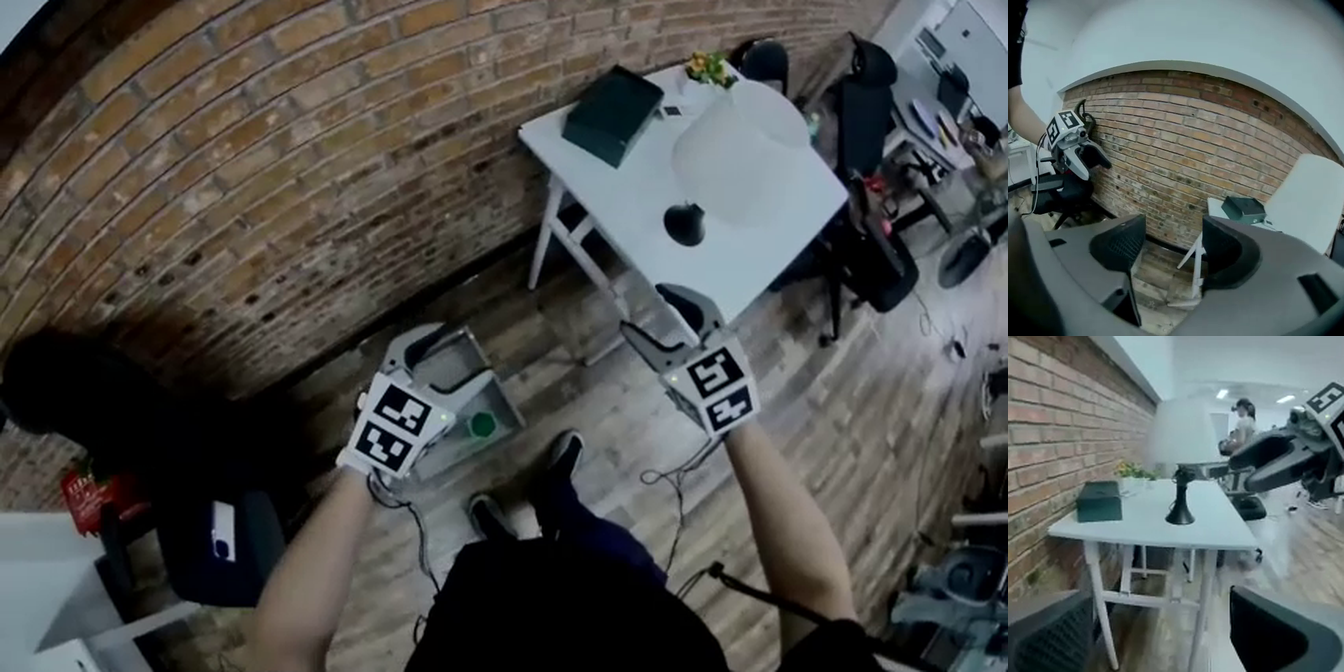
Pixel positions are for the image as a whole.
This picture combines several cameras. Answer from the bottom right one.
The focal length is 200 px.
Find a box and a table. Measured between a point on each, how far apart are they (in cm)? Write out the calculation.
Box: at (1098, 504), depth ≈ 61.1 cm
Table: at (1151, 531), depth ≈ 57.1 cm
Gap in the image plane ≈ 18.6 cm
Depth gap = 61.1 - 57.1 = 4.0 cm
Total distance = √(gap in the image plane² + depth gap²) = √(18.6² + 4.0²) = 19.0 cm
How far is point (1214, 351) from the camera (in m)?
3.12
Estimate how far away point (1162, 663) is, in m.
0.80
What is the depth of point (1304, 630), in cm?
4.5
